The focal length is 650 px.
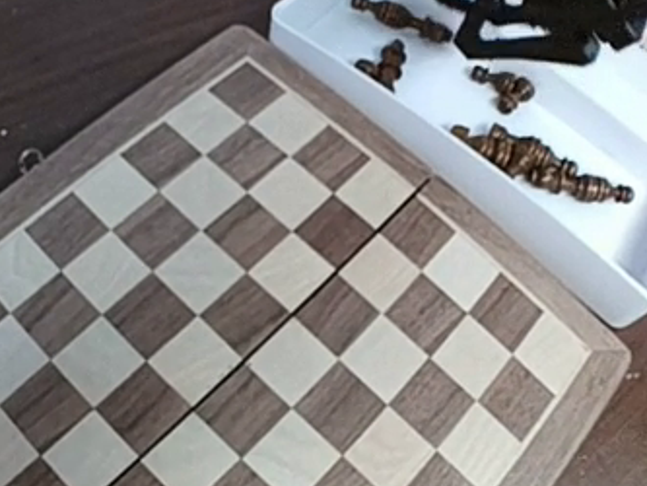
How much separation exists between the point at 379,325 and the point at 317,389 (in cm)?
4.2

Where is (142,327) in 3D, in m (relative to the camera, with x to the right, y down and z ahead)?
(-0.079, 0.037, 0.277)

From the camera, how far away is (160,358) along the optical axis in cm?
27.2

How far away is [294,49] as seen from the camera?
35.5cm

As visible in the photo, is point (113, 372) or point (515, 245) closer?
point (113, 372)

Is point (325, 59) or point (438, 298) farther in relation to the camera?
point (325, 59)

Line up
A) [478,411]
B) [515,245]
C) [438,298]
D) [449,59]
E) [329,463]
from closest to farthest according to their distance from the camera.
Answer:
1. [329,463]
2. [478,411]
3. [438,298]
4. [515,245]
5. [449,59]

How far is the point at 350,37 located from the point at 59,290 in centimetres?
23.6

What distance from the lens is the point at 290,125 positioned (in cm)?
34.0

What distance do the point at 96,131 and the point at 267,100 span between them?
9.2cm

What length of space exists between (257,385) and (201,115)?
0.145m

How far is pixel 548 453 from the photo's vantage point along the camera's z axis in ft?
0.935

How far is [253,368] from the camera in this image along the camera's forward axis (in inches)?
10.93

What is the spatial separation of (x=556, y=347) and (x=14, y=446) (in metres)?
0.255

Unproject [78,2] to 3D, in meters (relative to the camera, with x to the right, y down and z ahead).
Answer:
(-0.157, -0.160, 0.389)

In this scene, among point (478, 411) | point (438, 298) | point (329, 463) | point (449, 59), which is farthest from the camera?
point (449, 59)

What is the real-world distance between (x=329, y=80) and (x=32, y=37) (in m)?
0.190

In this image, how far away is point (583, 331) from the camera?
0.317 m

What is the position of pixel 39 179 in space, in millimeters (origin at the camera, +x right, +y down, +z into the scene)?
(-139, -32, 301)

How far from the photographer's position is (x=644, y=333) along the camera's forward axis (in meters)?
0.352

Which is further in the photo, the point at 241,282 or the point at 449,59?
the point at 449,59

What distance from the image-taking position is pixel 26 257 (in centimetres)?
28.1

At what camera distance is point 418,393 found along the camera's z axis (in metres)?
0.287
